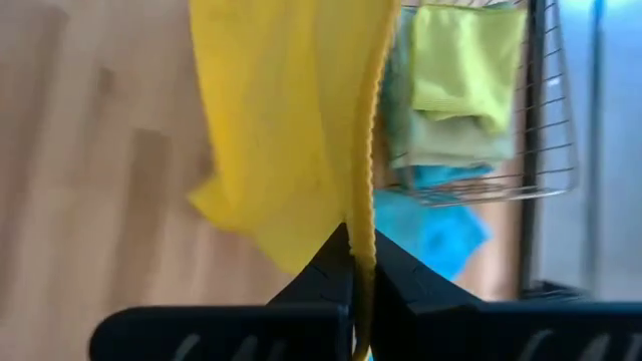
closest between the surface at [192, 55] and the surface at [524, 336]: the surface at [524, 336]
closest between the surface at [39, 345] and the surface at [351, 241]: the surface at [351, 241]
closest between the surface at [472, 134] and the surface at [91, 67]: the surface at [91, 67]
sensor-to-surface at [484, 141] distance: 420 millimeters
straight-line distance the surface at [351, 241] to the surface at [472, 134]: 386 millimeters
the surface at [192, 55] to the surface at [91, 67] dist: 107 millimeters
